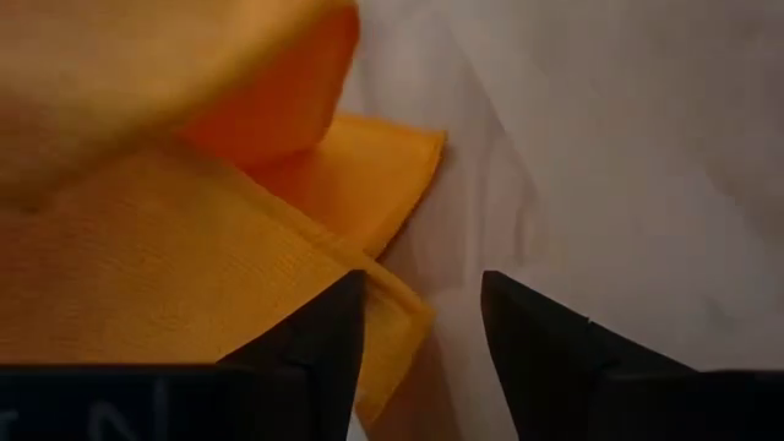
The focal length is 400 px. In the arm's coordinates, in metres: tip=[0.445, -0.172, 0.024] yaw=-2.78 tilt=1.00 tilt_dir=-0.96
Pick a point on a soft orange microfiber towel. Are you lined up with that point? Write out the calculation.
Soft orange microfiber towel: at (113, 288)
Spot straight below the gripper: (448, 315)
Offset right in the image ≈ -0.083 m
Offset up in the image ≈ 0.001 m
Image right, in the arm's axes = (cos(yaw), sin(yaw)) = (cos(-2.78), sin(-2.78)) = (-0.935, -0.354)
Image up, in the arm's axes = (-sin(yaw), cos(yaw)) = (0.354, -0.935)
Move = offset right · image right + offset up · image up = -0.083 · (-0.935, -0.354) + 0.001 · (0.354, -0.935) = (0.078, 0.028) m
Goal = tip + move = (0.445, -0.172) + (0.078, 0.028) = (0.523, -0.144) m
Length of the move = √(0.078² + 0.028²) = 0.083 m
Lined up (within 0.02 m)? 0.083 ≥ 0.02, so no
